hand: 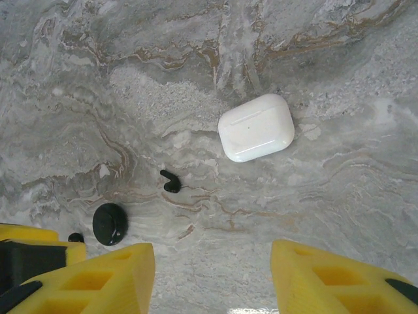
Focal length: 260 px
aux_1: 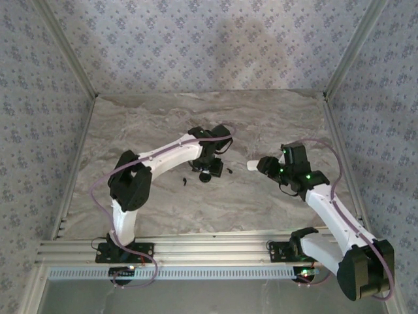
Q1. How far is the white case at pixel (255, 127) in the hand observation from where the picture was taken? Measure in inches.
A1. Roughly 7.6 in.

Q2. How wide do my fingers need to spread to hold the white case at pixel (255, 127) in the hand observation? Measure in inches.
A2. I'd put it at 2.3 in.

